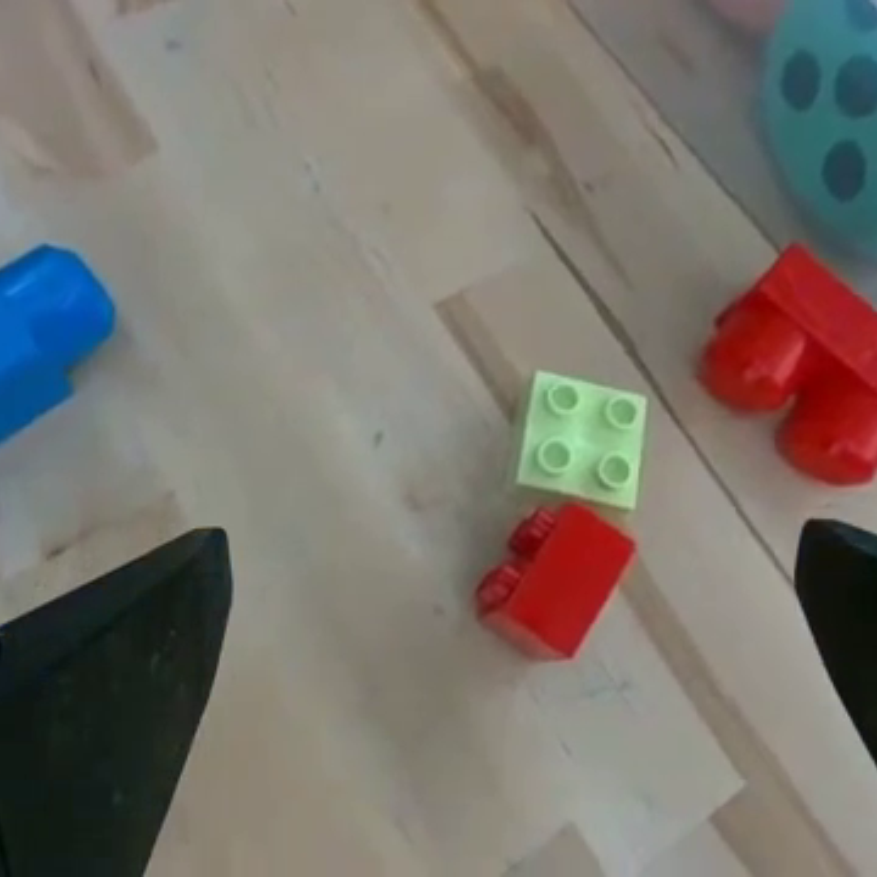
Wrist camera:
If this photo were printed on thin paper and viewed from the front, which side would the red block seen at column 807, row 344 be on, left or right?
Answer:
right
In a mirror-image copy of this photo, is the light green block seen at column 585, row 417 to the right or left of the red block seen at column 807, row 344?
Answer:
right
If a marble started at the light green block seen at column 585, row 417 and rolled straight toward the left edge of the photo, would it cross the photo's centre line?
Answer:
yes
